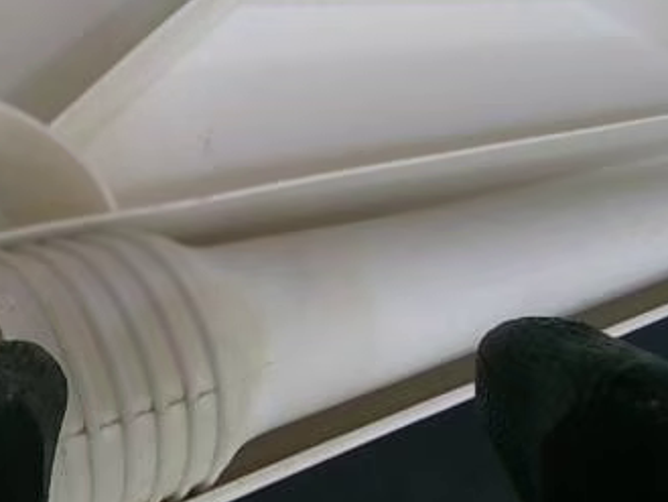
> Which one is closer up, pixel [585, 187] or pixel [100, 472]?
pixel [100, 472]
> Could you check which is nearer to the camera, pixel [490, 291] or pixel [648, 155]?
pixel [490, 291]
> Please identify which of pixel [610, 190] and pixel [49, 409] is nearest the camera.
pixel [49, 409]
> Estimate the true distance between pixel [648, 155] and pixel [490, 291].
0.11 metres
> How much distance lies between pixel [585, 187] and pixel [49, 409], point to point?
0.17 metres
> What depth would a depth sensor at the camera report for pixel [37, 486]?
0.09 metres
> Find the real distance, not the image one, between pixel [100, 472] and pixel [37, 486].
0.03 metres
